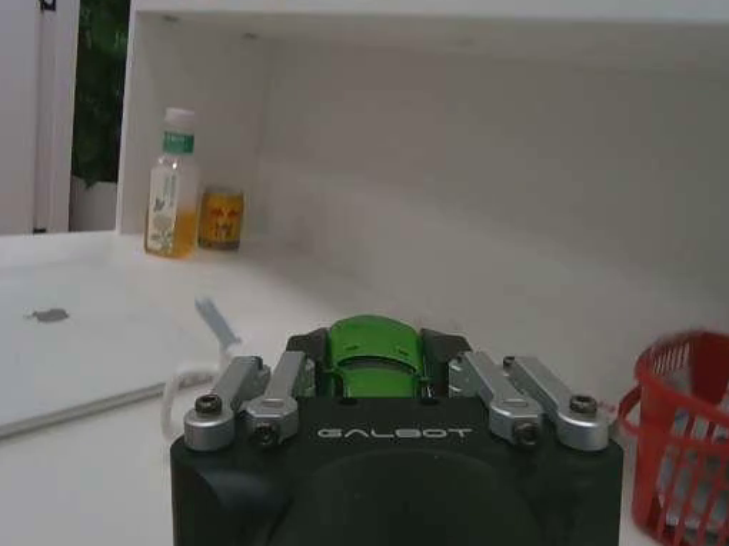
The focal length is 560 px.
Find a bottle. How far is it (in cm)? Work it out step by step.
Position in the image: (172, 222)
Opposite edges: (169, 256), (175, 109)
Span in the image = sqrt((175 - 169)^2 + (256 - 109)^2) = 147 px
Real span: about 20.2 cm
Depth = focal length * real span / span in the image = 560 * 20.2 / 147 = 77.0 cm
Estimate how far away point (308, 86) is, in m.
0.887
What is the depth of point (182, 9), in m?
0.679
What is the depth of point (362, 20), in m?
0.500
